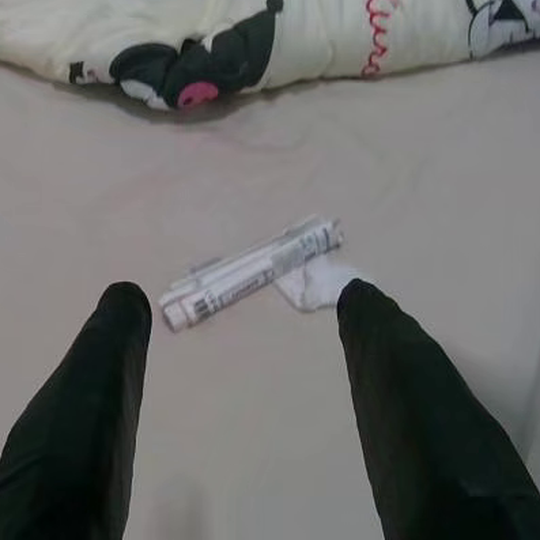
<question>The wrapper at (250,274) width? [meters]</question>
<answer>0.03 m</answer>
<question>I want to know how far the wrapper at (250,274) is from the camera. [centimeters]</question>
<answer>39 cm</answer>
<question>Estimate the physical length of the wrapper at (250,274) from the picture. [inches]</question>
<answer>6 in</answer>
